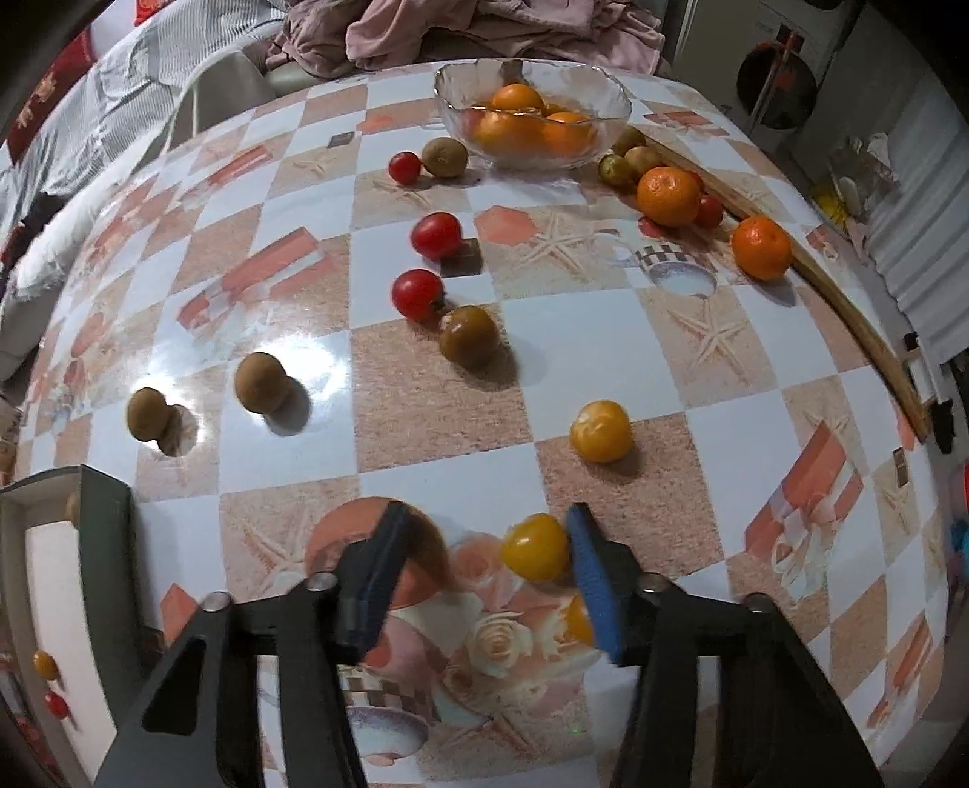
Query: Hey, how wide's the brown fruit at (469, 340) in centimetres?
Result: 2.2 cm
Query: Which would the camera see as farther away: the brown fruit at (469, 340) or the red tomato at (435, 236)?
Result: The red tomato
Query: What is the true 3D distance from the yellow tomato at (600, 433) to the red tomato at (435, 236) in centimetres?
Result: 11.0 cm
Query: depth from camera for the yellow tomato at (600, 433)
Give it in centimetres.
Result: 12.0 cm
